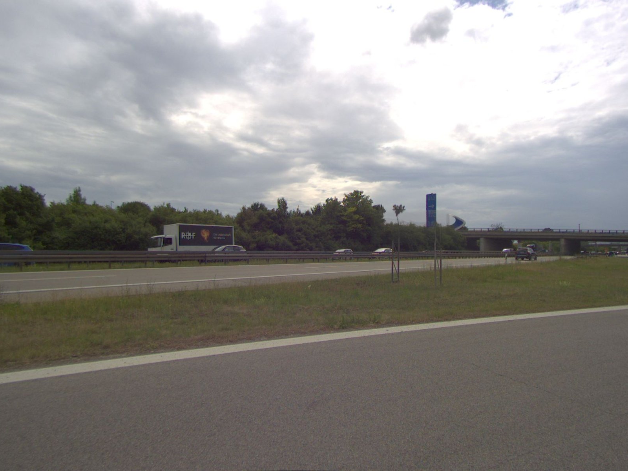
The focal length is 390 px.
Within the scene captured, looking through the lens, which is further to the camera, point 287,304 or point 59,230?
point 59,230

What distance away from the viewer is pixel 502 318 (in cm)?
747

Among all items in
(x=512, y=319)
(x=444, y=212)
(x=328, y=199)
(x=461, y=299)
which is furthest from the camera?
(x=328, y=199)

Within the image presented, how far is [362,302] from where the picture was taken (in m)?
9.42

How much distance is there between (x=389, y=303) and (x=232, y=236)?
30276 millimetres

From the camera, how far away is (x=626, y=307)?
9.04 meters

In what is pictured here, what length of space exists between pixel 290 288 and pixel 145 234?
33.0m

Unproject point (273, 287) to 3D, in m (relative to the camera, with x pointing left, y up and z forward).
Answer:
(1.25, -1.54, 11.89)

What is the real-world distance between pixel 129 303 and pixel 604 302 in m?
11.3

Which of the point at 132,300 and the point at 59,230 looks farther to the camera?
the point at 59,230

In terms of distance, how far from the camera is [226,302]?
30.5ft

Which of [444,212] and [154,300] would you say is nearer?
[154,300]

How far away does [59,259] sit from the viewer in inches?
894

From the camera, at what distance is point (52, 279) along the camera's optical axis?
1245 centimetres

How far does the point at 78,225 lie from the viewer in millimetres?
35648

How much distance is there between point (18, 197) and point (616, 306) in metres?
42.4

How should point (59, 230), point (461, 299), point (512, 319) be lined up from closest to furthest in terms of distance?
point (512, 319), point (461, 299), point (59, 230)

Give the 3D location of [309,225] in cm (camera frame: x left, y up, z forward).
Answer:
(88, 163, 6476)

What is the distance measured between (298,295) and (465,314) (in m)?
4.32

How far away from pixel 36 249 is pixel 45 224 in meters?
21.2

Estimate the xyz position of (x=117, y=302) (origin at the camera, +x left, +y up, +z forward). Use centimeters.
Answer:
(432, -142, 829)

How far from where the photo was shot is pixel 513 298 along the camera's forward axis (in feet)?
34.4

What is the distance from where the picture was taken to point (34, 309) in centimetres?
720
